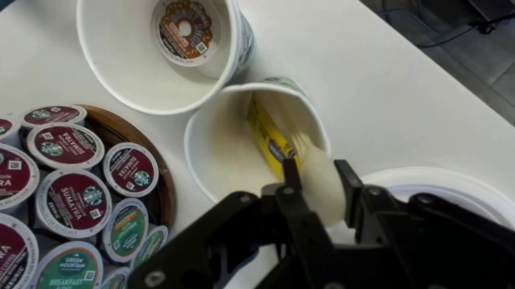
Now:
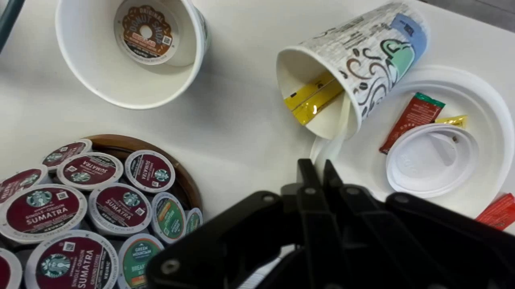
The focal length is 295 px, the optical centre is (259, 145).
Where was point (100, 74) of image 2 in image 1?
[114, 53]
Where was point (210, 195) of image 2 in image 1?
[186, 215]
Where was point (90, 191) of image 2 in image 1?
[52, 169]
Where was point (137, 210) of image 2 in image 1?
[93, 212]
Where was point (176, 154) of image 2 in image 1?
[169, 160]
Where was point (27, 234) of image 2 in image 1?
out of view
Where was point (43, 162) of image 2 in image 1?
[26, 115]
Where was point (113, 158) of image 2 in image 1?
[98, 141]
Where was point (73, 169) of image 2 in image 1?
[49, 137]
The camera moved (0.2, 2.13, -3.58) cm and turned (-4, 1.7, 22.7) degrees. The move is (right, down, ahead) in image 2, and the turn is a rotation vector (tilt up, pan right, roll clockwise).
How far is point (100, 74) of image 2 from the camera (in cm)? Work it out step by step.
In image 1: (114, 53)
Lens distortion: small
With the camera's turn undone = (114, 53) rotated by (4, -1.7, -22.7) degrees = (71, 96)
Disparity in x = 71 - 100 = -29 px
Pixels from centre = 71 - 259 = -188 px
Depth = (focal length · move right - pixels from centre · move ahead) / disparity = (295 · 0.2 - (-188) · (-3.58)) / (-29) = (59 - 673.04) / (-29) = -614.04 / (-29) = 21.2 cm
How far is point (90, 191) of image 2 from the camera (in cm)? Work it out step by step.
In image 1: (52, 169)
Lens distortion: small
With the camera's turn undone = (52, 169) rotated by (4, -1.7, -22.7) degrees = (63, 229)
Disparity in y = 229 - 191 = 38 px
Pixels from centre = 229 - 145 = 84 px
Depth = (focal length · move down - pixels from centre · move ahead) / disparity = (295 · 2.13 - 84 · (-3.58)) / 38 = (628.35 - (-300.72)) / 38 = 929.07 / 38 = 24.4 cm
